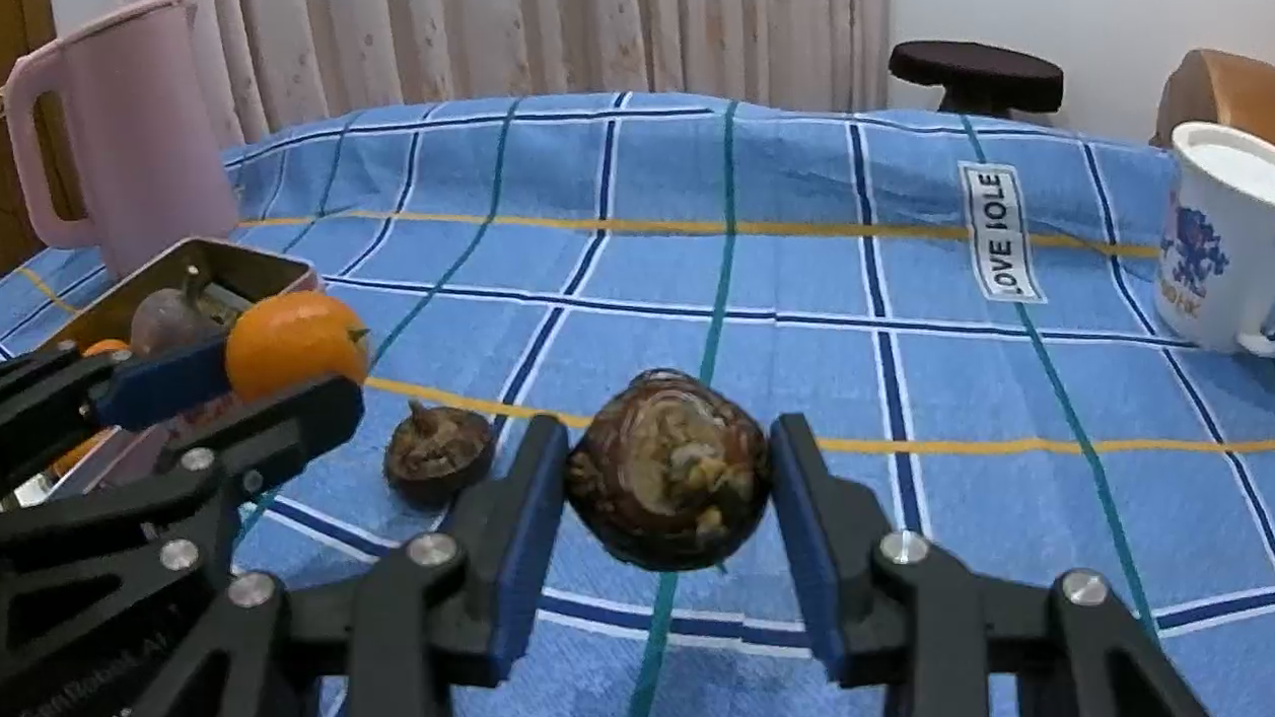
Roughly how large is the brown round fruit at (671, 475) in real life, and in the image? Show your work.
Actual size ~ 3.7 cm
Opposite edges: (603, 544), (739, 408)
Size in pixels = sqrt((739 - 603)**2 + (544 - 408)**2) = 192 px
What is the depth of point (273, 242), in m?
0.405
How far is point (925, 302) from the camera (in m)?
0.289
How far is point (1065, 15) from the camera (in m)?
1.875
